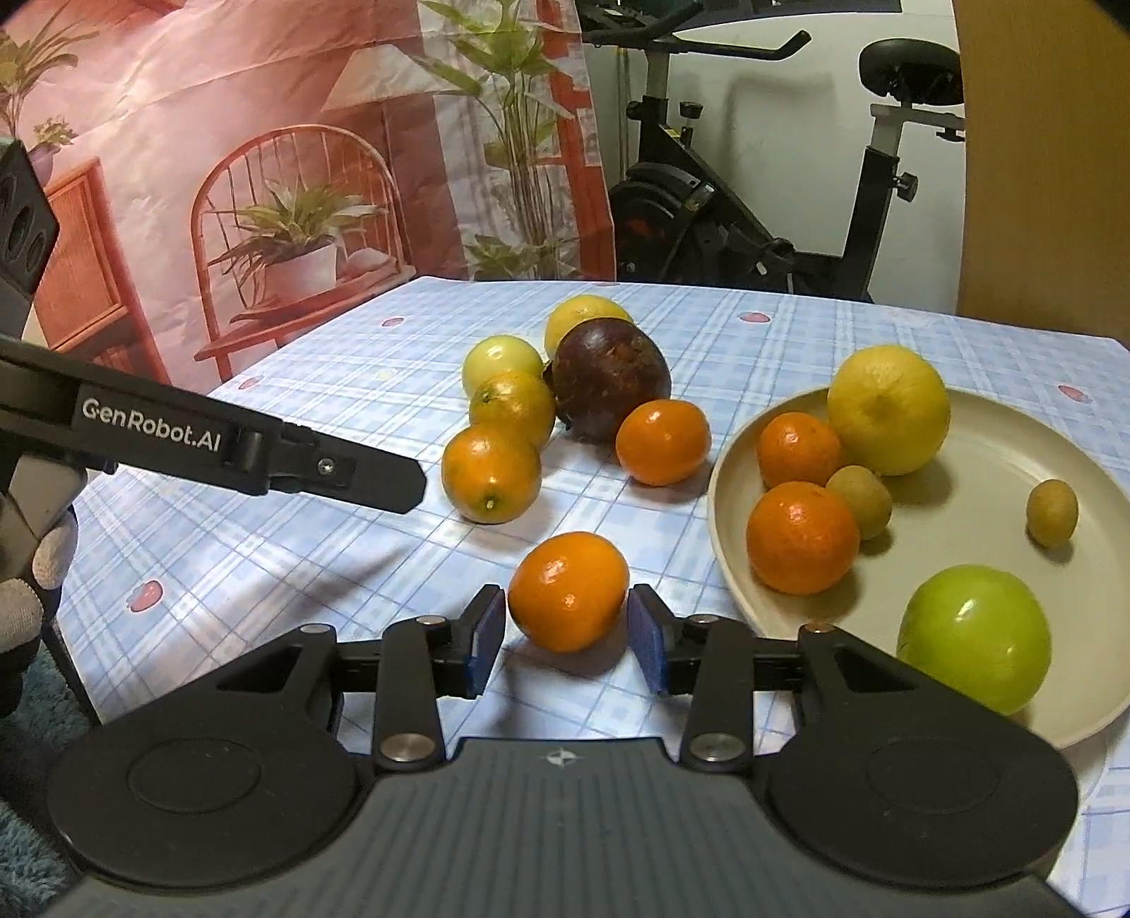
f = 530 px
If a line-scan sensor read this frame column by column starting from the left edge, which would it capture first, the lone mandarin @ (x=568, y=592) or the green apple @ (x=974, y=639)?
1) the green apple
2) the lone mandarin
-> 2)
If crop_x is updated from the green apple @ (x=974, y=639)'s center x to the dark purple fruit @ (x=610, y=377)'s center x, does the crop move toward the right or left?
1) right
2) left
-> 2)
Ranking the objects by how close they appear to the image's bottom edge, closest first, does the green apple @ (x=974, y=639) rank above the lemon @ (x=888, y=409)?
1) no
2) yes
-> 2)
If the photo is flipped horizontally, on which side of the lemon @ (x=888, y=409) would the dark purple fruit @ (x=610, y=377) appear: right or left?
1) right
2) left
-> 1)
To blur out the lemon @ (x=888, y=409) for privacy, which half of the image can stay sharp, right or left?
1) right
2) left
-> 2)
